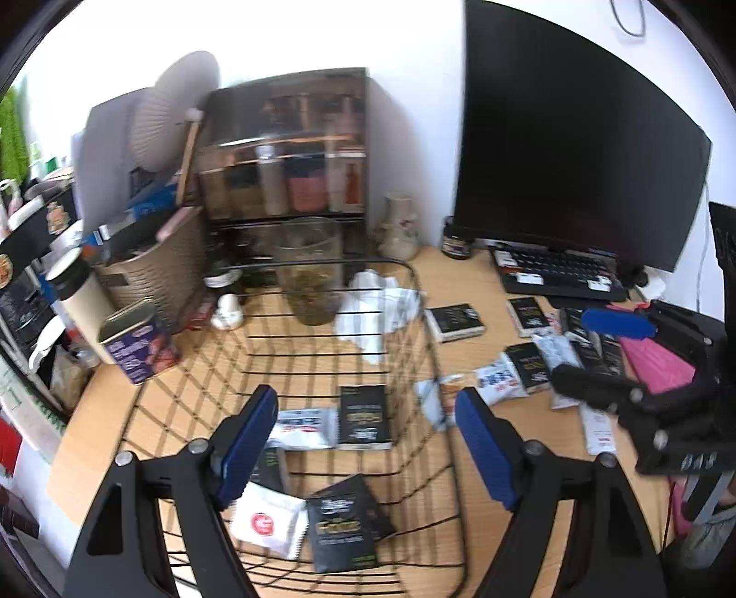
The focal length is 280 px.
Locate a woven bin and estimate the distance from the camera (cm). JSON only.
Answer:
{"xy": [157, 271], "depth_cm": 28.3}

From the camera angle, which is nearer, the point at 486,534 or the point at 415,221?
the point at 486,534

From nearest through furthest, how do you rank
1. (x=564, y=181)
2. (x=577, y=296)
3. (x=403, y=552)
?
(x=403, y=552) → (x=564, y=181) → (x=577, y=296)

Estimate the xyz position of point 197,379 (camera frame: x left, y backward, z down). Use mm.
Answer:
(208, -299, 82)

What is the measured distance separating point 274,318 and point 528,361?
333 millimetres

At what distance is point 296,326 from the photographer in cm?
36.4

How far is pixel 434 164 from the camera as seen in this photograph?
16.79 inches

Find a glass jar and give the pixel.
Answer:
(313,271)

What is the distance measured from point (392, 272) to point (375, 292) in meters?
0.094

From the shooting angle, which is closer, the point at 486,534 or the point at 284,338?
the point at 486,534

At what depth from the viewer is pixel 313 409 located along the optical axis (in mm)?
256

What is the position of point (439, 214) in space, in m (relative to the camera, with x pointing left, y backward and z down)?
(-0.139, -0.486, -0.182)

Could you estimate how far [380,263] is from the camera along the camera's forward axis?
0.478 metres

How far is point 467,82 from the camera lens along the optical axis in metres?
0.216

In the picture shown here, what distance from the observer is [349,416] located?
0.801 ft

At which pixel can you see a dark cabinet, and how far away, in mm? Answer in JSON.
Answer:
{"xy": [285, 152], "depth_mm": 298}

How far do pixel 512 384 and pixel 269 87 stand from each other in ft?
1.584

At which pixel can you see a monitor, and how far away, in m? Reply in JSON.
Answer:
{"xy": [566, 134], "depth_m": 0.229}

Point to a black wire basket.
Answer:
(417, 294)

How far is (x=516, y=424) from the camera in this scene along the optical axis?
251 millimetres

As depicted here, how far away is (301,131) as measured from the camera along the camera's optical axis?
28.6cm

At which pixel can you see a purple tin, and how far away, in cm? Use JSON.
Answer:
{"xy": [136, 338], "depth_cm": 25.3}

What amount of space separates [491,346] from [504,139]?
25.8 centimetres
